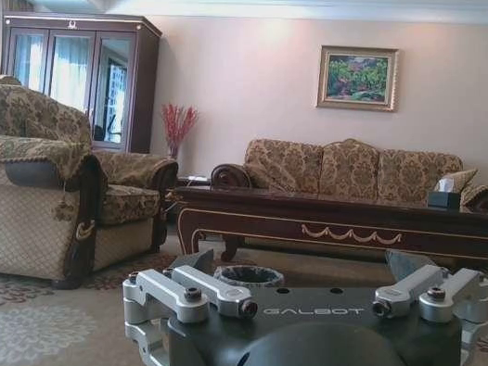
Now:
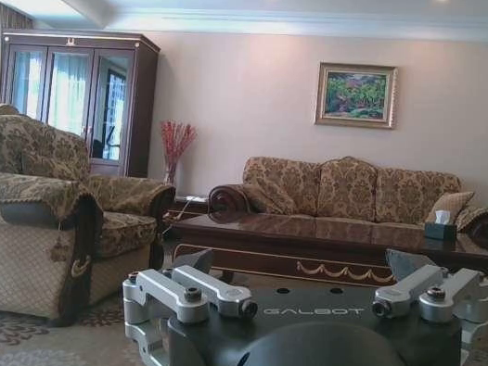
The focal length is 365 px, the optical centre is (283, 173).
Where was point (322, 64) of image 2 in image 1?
[323, 47]
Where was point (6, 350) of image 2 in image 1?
[13, 306]
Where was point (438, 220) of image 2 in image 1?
[442, 189]
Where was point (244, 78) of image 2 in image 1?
[246, 61]
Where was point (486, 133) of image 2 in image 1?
out of view
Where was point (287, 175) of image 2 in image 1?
[289, 157]
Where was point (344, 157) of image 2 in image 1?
[346, 140]
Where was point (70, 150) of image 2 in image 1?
[73, 124]
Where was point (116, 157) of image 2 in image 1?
[118, 141]
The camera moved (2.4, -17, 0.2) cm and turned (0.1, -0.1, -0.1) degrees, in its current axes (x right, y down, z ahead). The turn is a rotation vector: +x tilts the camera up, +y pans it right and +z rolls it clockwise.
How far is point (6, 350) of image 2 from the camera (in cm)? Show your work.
Same point in image 1: (13, 306)
Lens distortion: small
With the camera's turn undone = (13, 306) rotated by (-0.1, 0.1, 0.1) degrees = (14, 306)
Disparity in y = 306 - 350 = -44 px
Pixels from centre = 306 - 173 = 133 px
Depth = (focal length · move down - pixels from centre · move ahead) / disparity = (365 · (-17) - 133 · 0.2) / (-44) = (-6205 - 26.6) / (-44) = -6231.6 / (-44) = 141.6 cm
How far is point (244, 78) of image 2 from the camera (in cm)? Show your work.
Same point in image 1: (246, 61)
Lens distortion: small
With the camera's turn undone = (246, 61) rotated by (-0.1, 0.1, 0.1) degrees = (247, 62)
Disparity in y = 62 - 78 = -16 px
Pixels from centre = 62 - 173 = -111 px
Depth = (focal length · move down - pixels from centre · move ahead) / disparity = (365 · (-17) - (-111) · 0.2) / (-16) = (-6205 - (-22.2)) / (-16) = -6182.8 / (-16) = 386.4 cm
